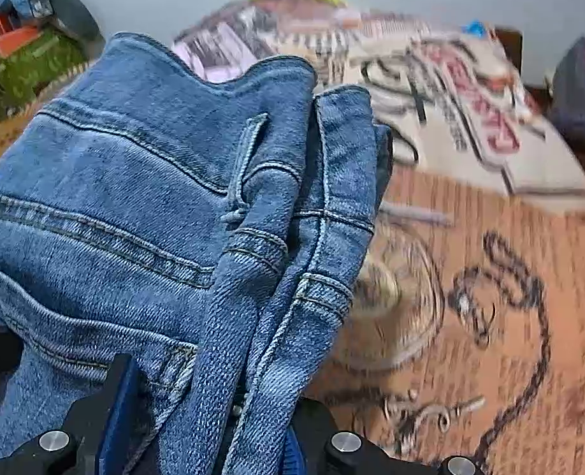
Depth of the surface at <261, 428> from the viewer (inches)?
3 inches
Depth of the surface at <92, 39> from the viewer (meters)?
1.50 meters
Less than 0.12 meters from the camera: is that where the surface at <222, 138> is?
no
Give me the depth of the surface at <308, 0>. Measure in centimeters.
72 centimeters
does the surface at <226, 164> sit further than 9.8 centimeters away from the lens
yes
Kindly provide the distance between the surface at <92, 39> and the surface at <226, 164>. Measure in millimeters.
1841 millimeters
